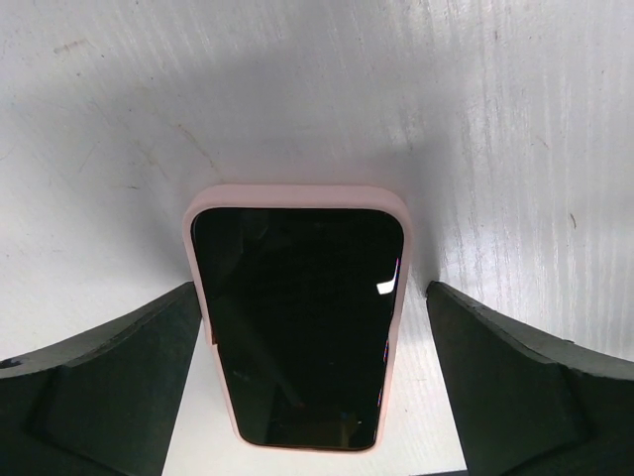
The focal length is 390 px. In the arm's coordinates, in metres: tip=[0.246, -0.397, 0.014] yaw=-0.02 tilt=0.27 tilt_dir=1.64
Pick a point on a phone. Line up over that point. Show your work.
Phone: at (300, 267)
Where the gripper would land: (314, 289)
Offset right in the image ≈ -0.004 m
Offset up in the image ≈ 0.016 m
Image right, in the arm's axes = (cos(yaw), sin(yaw)) = (cos(-0.02), sin(-0.02)) = (1.000, -0.020)
Image up, in the arm's axes = (-sin(yaw), cos(yaw)) = (0.020, 1.000)
Move = offset right · image right + offset up · image up = -0.004 · (1.000, -0.020) + 0.016 · (0.020, 1.000) = (-0.004, 0.016) m
Target = tip + move = (0.246, -0.397) + (-0.004, 0.016) = (0.242, -0.381) m
Length of the move = √((-0.004)² + 0.016²) = 0.016 m
Lined up to begin with (within 0.02 m)? 0.016 < 0.02, so yes
